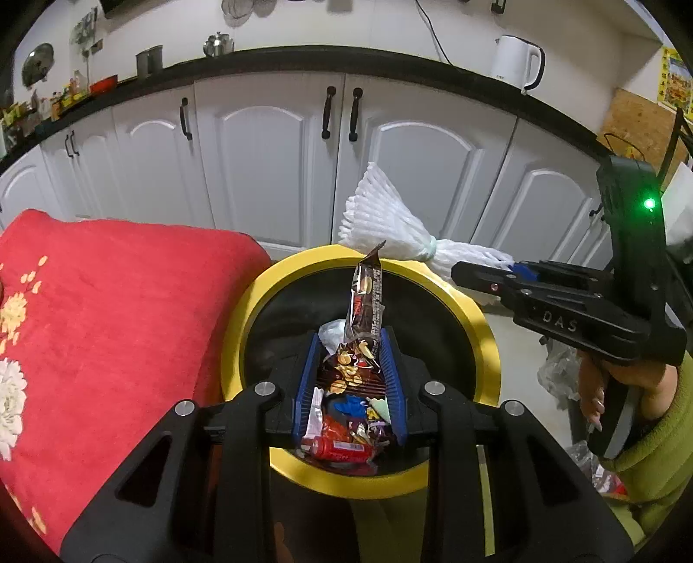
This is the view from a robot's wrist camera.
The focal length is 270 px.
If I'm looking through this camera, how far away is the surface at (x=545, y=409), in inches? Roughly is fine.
around 25 in
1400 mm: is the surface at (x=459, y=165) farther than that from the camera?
no
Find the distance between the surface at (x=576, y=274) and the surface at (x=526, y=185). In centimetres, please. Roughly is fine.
around 54 cm
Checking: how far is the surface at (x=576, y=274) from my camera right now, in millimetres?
around 144 mm
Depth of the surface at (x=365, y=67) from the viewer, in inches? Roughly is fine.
around 17 in
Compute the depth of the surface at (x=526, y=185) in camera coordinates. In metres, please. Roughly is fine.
around 0.54 m
